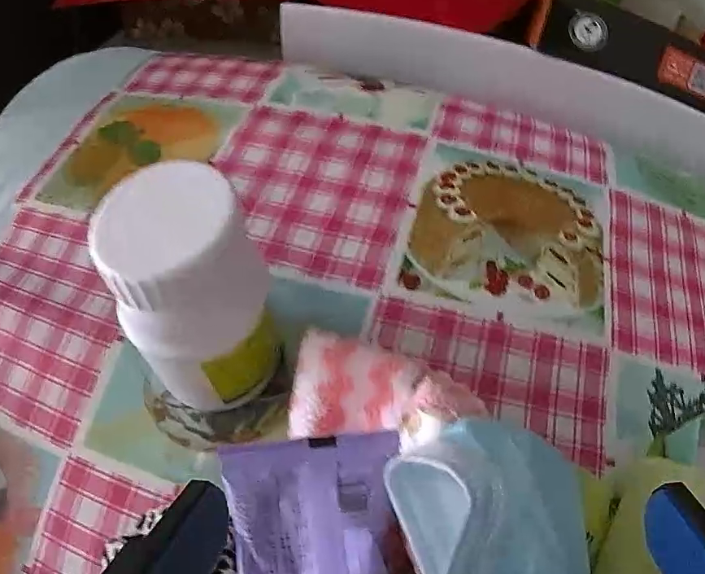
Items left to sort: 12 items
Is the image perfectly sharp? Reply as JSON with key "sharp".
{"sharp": false}
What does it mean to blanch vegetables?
Boil briefly, then cool quickly
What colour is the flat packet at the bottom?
The flat packet is purple.
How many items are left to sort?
There are 12 items left to sort.
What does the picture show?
Several small items, including a plastic bottle, a packet and some soft fabric-like things, sit on a table with a checked, food-themed cover.
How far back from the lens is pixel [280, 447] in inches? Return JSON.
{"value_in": 6.2}
